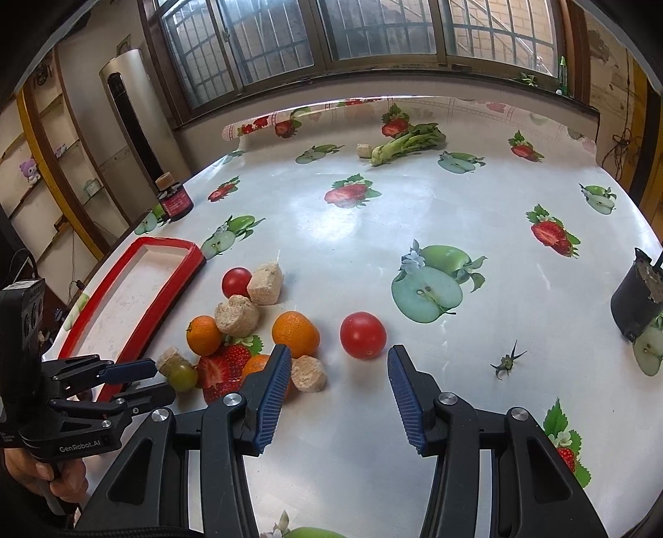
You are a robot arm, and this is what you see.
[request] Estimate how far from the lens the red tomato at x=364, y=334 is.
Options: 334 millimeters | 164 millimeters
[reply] 164 millimeters
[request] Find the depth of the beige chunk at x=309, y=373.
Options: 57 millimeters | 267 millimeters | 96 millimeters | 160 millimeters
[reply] 160 millimeters
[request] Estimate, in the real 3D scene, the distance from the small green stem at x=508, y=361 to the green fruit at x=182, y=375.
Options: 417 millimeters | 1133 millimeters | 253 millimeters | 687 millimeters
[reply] 253 millimeters
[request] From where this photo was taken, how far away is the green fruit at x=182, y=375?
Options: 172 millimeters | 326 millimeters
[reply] 172 millimeters
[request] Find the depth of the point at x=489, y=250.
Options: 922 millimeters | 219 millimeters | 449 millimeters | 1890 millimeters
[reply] 219 millimeters
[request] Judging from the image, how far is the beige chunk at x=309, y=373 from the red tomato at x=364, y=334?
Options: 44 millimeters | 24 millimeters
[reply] 44 millimeters
